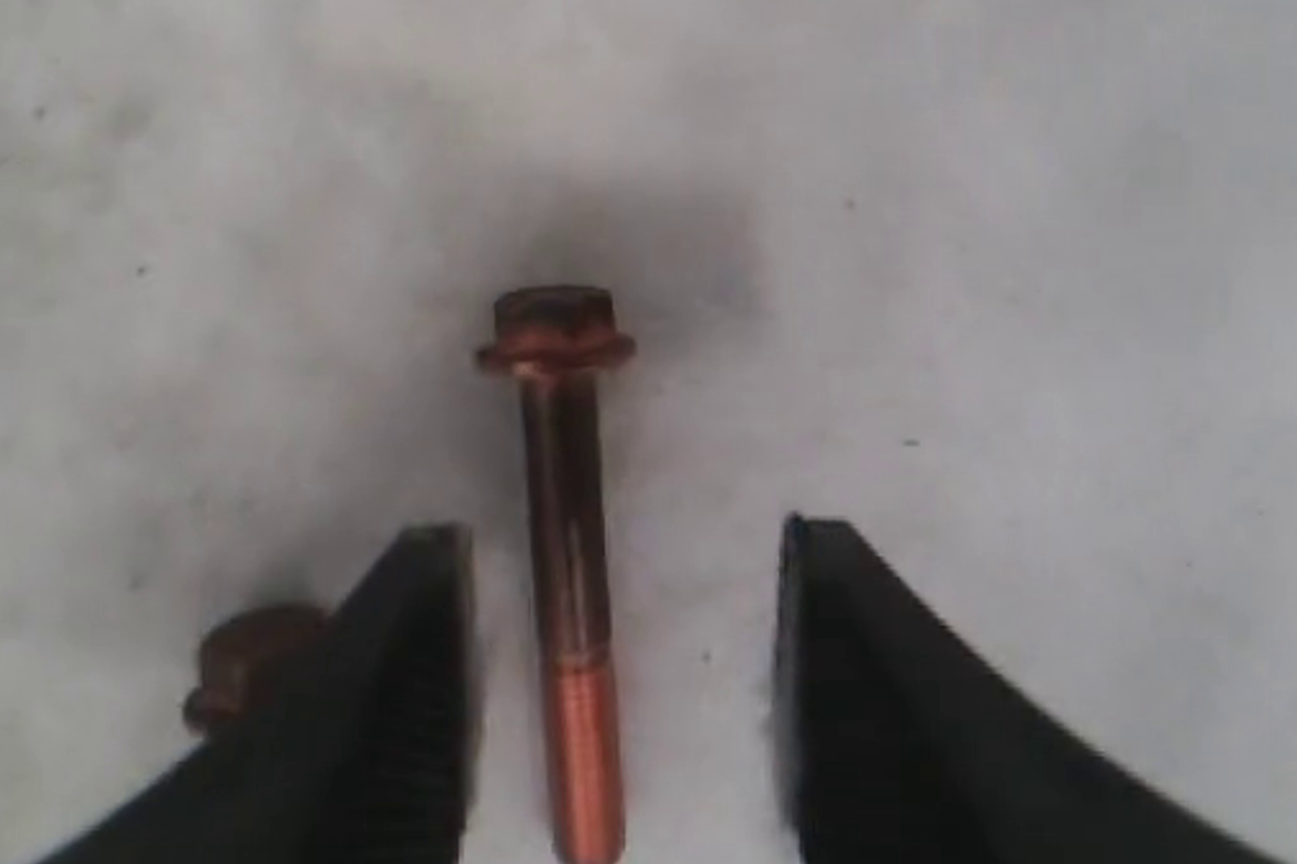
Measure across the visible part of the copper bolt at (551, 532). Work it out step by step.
Actual size ≈ 6.3 cm
Endpoints: (547, 767), (557, 287)
Size in the image = √((557 - 547)² + (767 - 287)²) = 480 px
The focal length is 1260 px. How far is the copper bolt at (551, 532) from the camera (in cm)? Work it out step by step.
Depth = focal length · actual size / size in the image = 1260 · 6.3 / 480 = 16.5 cm
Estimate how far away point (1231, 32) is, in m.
0.199
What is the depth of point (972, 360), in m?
0.188
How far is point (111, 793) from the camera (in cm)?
15.8
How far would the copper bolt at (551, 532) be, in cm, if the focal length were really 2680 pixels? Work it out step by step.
Depth = focal length · actual size / size in the image = 2680 · 6.3 / 480 = 35.2 cm
